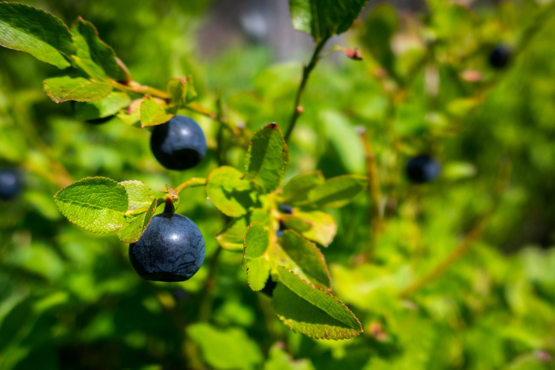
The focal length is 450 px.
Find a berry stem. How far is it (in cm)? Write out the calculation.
Pixel: (303, 86)
Edges: (286, 141), (323, 38)
Apparent size = sqrt((323 - 286)^2 + (141 - 38)^2) = 109 px
True size: about 1.4 cm
Depth = focal length * true size / apparent size = 450 * 1.4 / 109 = 5.8 cm
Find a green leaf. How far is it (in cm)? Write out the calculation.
Pixel: (312, 309)
Edges: (276, 287), (356, 335)
Apparent size = sqrt((356 - 276)^2 + (335 - 287)^2) = 93 px
True size: about 1.0 cm
Depth = focal length * true size / apparent size = 450 * 1.0 / 93 = 4.8 cm
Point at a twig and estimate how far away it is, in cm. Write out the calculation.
Pixel: (469, 236)
Edges: (406, 296), (510, 162)
Apparent size = sqrt((510 - 406)^2 + (296 - 162)^2) = 170 px
True size: about 3.5 cm
Depth = focal length * true size / apparent size = 450 * 3.5 / 170 = 9.3 cm
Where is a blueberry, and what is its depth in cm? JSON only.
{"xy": [168, 249], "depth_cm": 4.9}
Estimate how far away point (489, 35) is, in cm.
10.1
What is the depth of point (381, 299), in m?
0.080
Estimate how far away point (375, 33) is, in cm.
9.2
